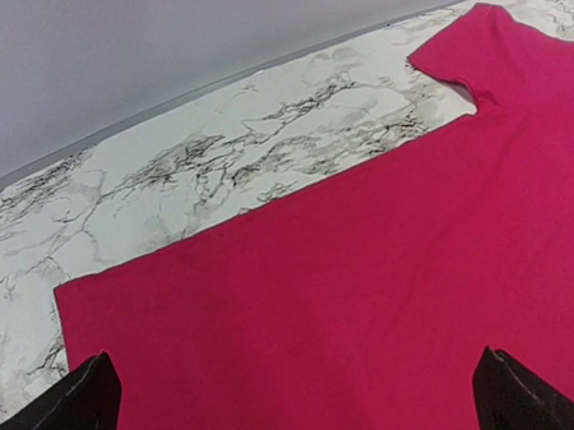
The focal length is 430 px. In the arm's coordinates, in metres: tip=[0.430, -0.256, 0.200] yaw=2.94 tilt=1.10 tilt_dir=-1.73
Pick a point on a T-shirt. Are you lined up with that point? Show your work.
T-shirt: at (323, 324)
Going straight down, the gripper lands at: (323, 426)
Error right in the image ~ 0.002 m
Error up in the image ~ 0.071 m
Image right, in the arm's axes = (cos(yaw), sin(yaw)) = (cos(2.94), sin(2.94)) = (-0.980, 0.200)
Image up, in the arm's axes = (-sin(yaw), cos(yaw)) = (-0.200, -0.980)
Move = error right * image right + error up * image up = 0.002 * (-0.980, 0.200) + 0.071 * (-0.200, -0.980) = (-0.016, -0.069) m
Target = tip + move = (0.430, -0.256) + (-0.016, -0.069) = (0.414, -0.325) m
Distance to move = sqrt((-0.016)**2 + (-0.069)**2) = 0.071 m
Lined up (within 0.02 m)? 0.071 >= 0.02, so no
